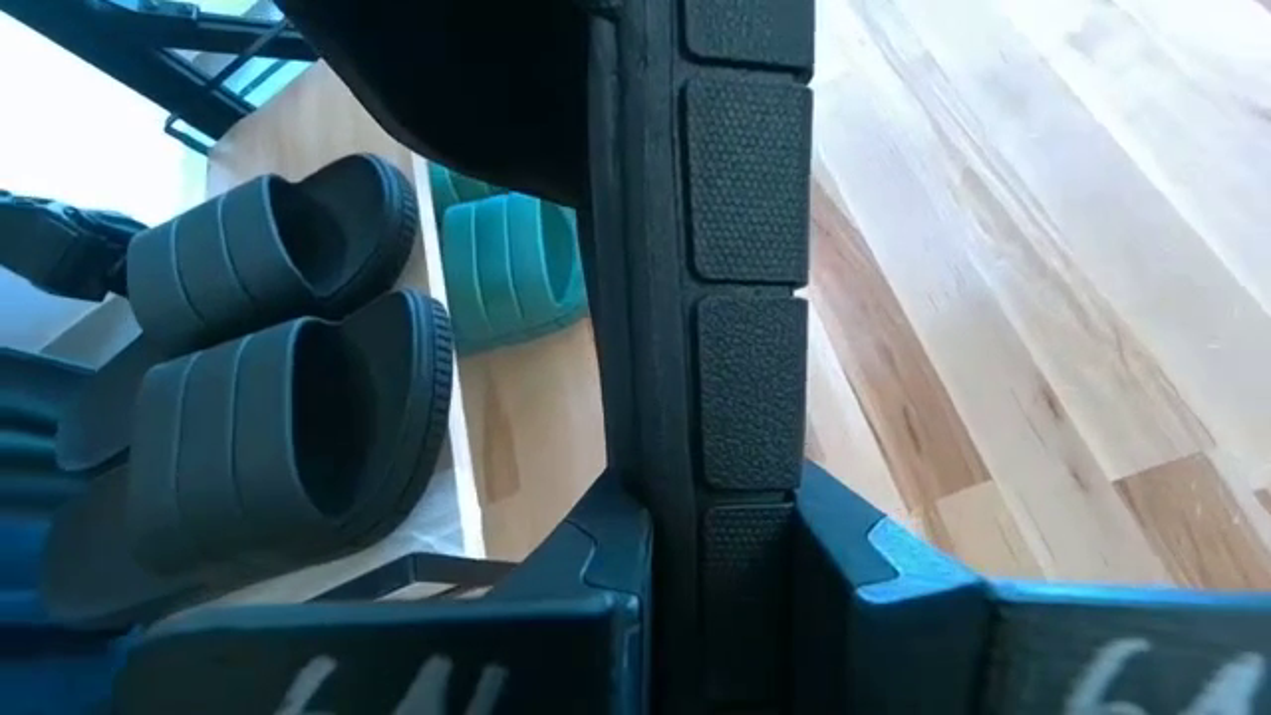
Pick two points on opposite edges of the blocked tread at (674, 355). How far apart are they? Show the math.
Physical size ≈ 2.6 cm
Edge pixels: (600, 354), (803, 357)
Size in the image = √((803 − 600)² + (357 − 354)²) = 203 px
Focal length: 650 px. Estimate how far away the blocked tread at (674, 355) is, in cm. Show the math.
Depth = focal length × physical size ÷ size in the image = 650 × 2.6 ÷ 203 = 8.3 cm
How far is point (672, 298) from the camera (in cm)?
7.7
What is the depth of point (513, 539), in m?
0.432
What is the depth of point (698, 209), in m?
0.076
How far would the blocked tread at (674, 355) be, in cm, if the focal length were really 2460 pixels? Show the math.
Depth = focal length × physical size ÷ size in the image = 2460 × 2.6 ÷ 203 = 31.5 cm
